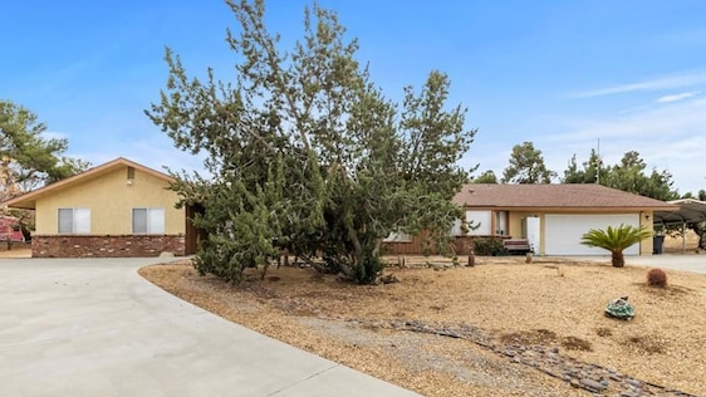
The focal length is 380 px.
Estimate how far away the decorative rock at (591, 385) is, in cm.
386.7
